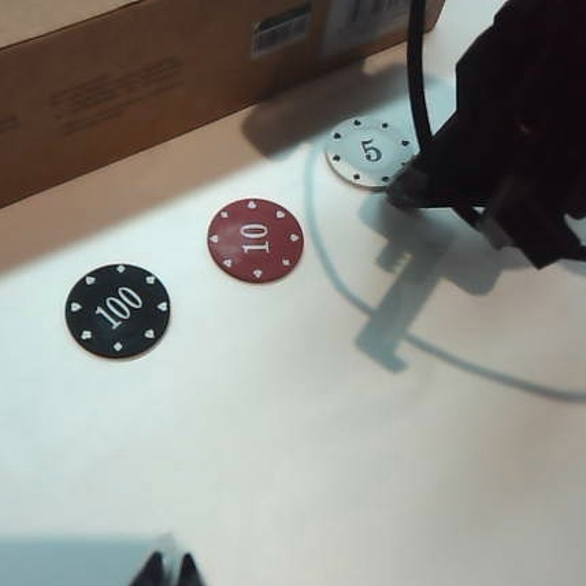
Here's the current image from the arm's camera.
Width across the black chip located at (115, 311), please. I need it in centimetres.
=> 3.8 cm
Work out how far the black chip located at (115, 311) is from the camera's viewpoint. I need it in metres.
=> 0.230 m
